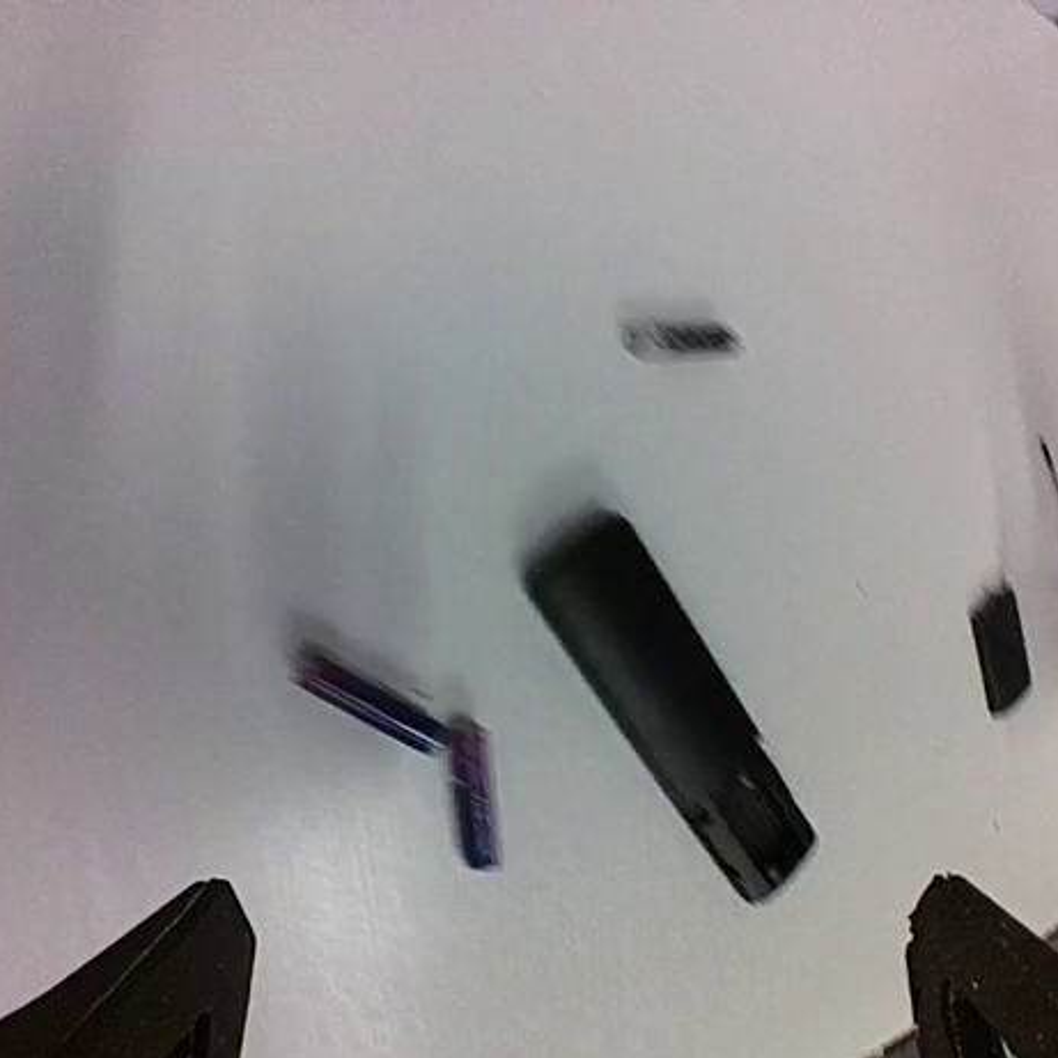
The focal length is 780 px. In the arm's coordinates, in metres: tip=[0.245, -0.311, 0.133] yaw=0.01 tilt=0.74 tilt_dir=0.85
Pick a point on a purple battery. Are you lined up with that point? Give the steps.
Purple battery: pixel (469, 751)
Where the gripper would land if lowered straight down: (334, 762)
Gap right in the image ≈ 0.039 m
Gap up in the image ≈ 0.002 m
Image right, in the arm's axes = (cos(yaw), sin(yaw)) = (cos(0.01), sin(0.01)) = (1.000, 0.010)
Image up, in the arm's axes = (-sin(yaw), cos(yaw)) = (-0.010, 1.000)
Move = gap right × image right + gap up × image up = 0.039 × (1.000, 0.010) + 0.002 × (-0.010, 1.000) = (0.039, 0.002) m
Goal = tip + move = (0.245, -0.311) + (0.039, 0.002) = (0.284, -0.309) m
Length of the move = √(0.039² + 0.002²) = 0.039 m
Lined up (within 0.02 m)? 0.039 ≥ 0.02, so no
